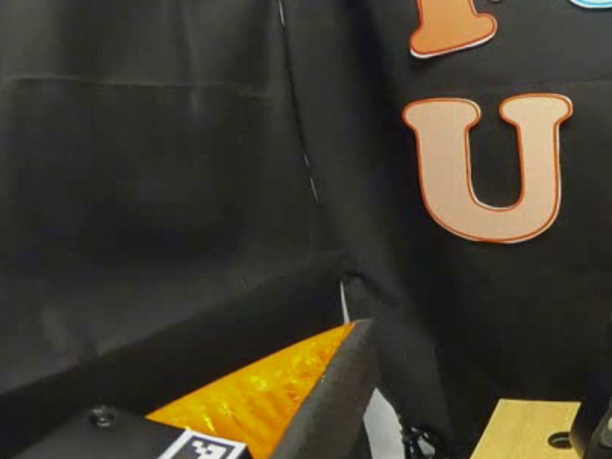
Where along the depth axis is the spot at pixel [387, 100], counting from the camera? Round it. Roughly 88 centimetres.
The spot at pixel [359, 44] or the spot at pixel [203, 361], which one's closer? The spot at pixel [203, 361] is closest.
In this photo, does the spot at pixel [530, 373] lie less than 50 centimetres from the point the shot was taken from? No.
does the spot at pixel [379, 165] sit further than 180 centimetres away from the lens No.
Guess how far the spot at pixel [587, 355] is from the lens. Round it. That's 78 centimetres.
